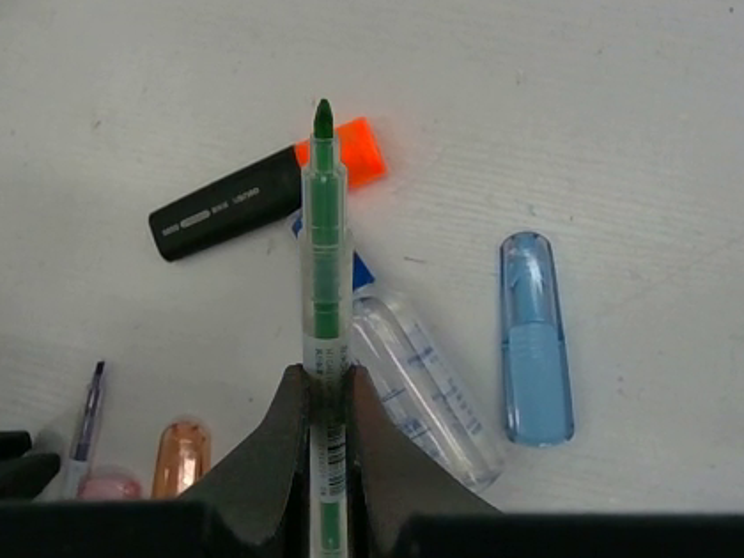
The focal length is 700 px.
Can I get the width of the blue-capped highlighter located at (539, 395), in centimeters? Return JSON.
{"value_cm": 2.3}

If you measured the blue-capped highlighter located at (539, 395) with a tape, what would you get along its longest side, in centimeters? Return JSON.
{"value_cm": 8.4}

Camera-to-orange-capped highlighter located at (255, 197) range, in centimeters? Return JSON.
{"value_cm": 29.3}

